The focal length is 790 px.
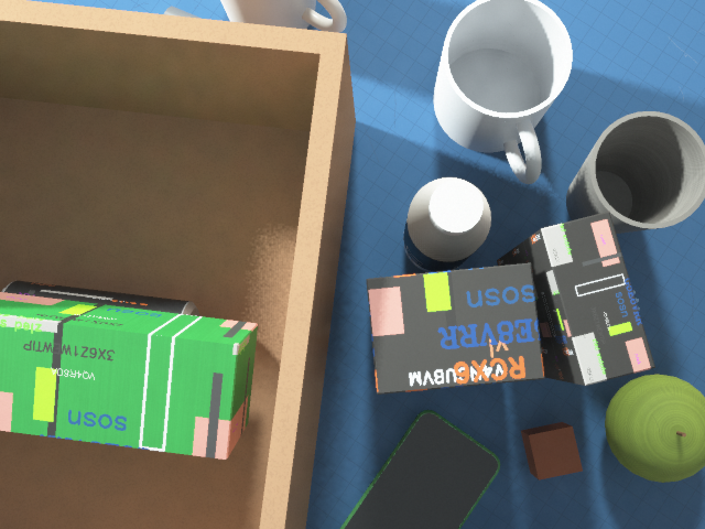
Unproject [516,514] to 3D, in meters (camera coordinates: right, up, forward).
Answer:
(0.117, -0.179, 0.569)

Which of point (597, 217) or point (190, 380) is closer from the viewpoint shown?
point (597, 217)

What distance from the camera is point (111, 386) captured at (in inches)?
18.46

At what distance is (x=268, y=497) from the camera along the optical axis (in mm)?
410

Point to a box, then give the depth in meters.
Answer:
(584, 302), 0.420 meters

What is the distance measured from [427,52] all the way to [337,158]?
179 mm

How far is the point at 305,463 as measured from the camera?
1.642 ft

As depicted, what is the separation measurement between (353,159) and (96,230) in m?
0.200

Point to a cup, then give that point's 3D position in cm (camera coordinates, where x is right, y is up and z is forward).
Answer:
(641, 173), at (20.3, 6.4, 55.9)

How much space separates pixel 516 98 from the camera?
0.595 metres

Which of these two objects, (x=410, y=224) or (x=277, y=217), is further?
(x=277, y=217)

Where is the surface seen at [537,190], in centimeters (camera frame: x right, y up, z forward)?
(13.7, 5.5, 59.2)

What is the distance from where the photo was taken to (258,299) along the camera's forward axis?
23.14 inches

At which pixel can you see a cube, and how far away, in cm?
(551,451), 54.3 cm

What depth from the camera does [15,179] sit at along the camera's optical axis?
1.978ft

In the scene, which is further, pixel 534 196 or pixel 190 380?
pixel 534 196

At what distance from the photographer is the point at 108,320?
1.603 ft

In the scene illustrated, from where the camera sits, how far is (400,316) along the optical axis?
43.5cm

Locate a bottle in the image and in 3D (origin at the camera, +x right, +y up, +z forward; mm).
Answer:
(445, 224), at (52, 23, 447)

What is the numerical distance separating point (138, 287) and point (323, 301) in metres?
0.175

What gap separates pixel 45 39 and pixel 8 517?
0.343 meters
